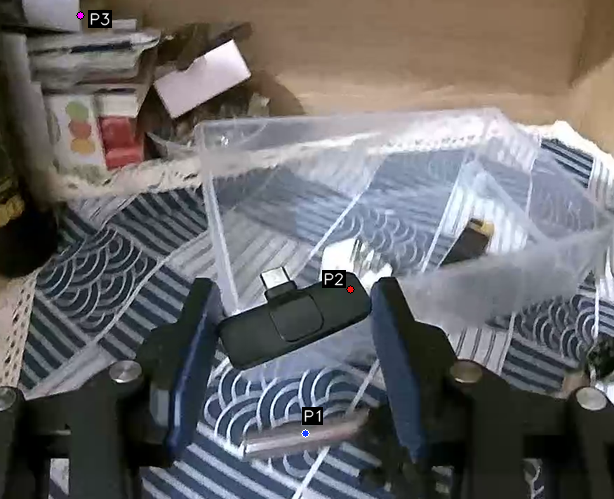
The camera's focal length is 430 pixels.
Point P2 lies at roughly 12.3 cm from the camera.
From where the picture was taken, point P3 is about 22.2 cm away.
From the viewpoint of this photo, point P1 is 20.4 cm away.
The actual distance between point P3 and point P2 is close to 24.8 cm.
